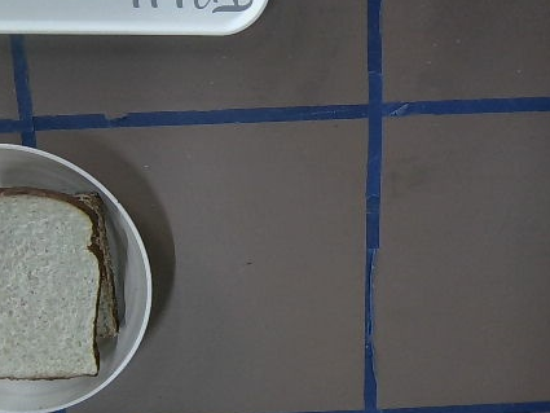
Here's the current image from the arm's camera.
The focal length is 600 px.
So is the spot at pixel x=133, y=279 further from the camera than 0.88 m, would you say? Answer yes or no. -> no
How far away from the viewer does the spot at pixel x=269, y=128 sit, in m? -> 0.426 m
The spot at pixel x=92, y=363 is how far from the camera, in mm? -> 426 mm
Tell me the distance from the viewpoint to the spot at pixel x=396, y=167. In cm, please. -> 43.5 cm
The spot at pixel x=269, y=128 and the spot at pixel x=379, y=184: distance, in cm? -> 8.9 cm
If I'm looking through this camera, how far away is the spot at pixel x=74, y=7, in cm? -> 40.3 cm
